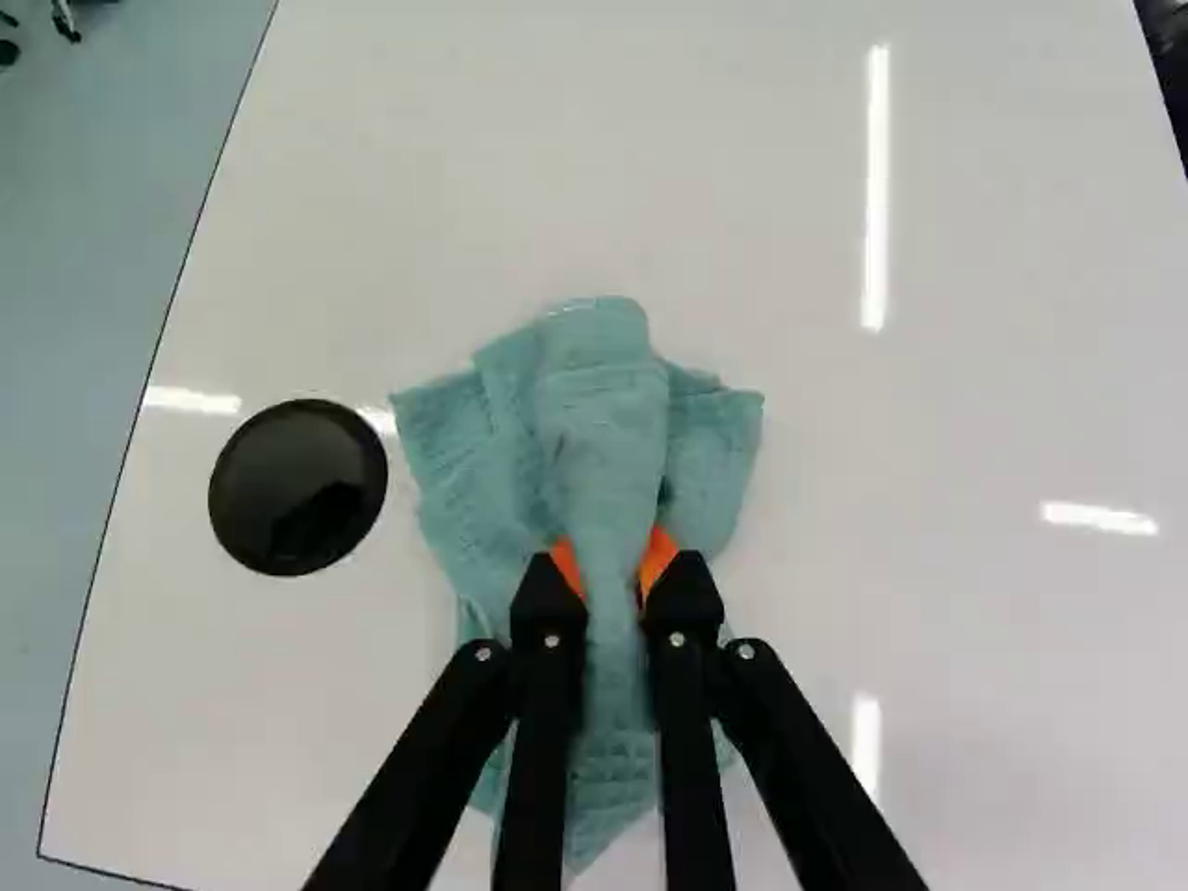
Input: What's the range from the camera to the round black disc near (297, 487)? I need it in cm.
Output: I'd estimate 22.1cm.
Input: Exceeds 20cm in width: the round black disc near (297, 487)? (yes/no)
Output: no
